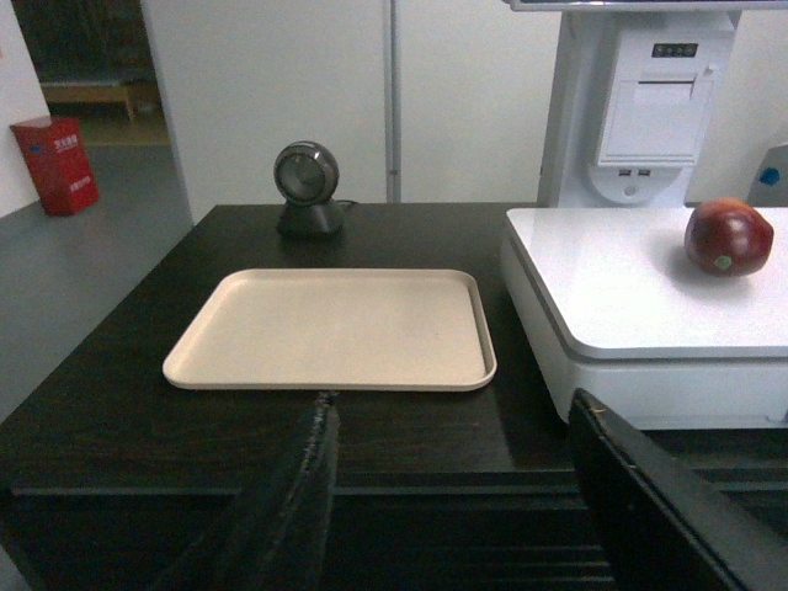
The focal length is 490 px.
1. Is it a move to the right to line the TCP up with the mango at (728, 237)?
Yes
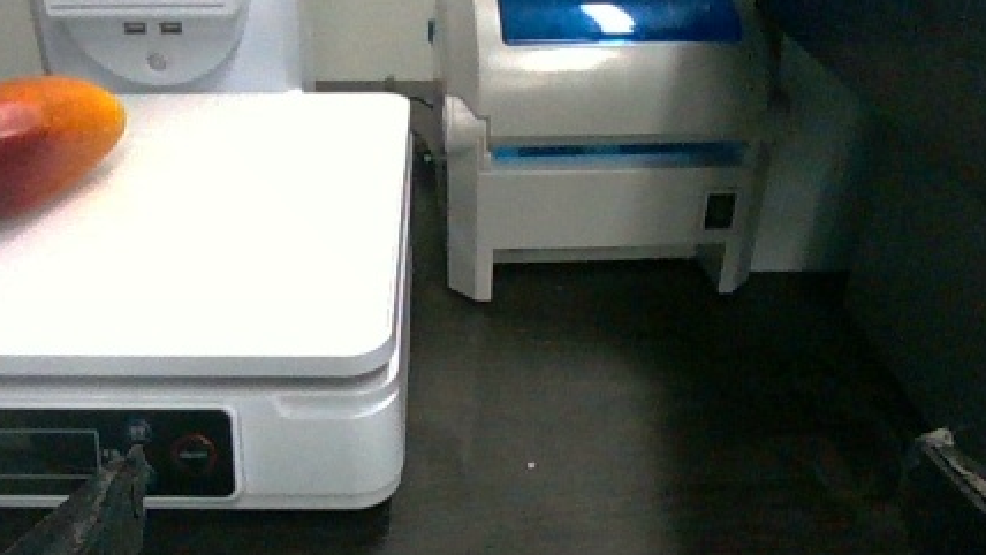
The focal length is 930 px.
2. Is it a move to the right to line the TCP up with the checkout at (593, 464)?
Yes
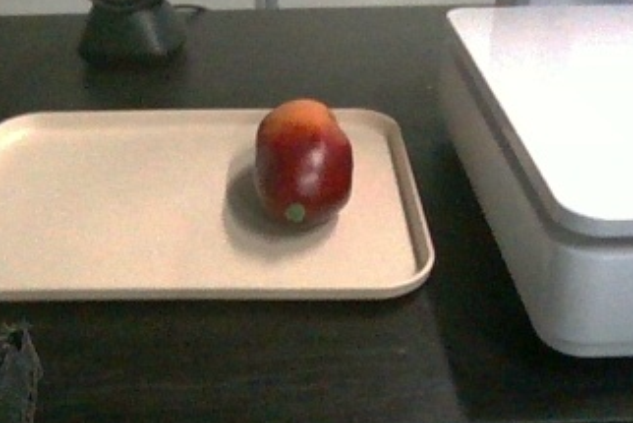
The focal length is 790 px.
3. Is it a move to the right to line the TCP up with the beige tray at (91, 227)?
No
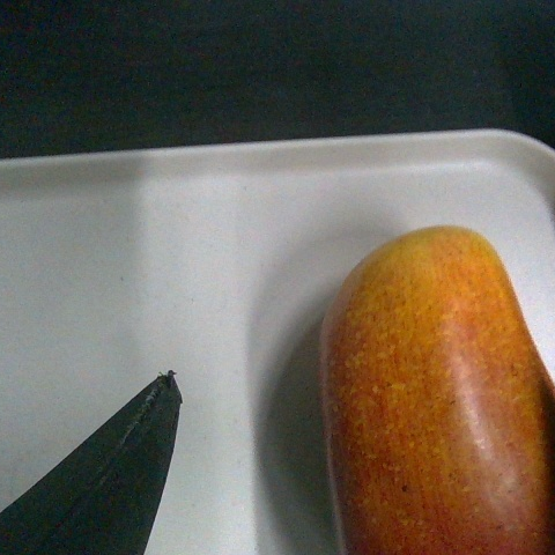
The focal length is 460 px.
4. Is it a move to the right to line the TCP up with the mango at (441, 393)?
Yes
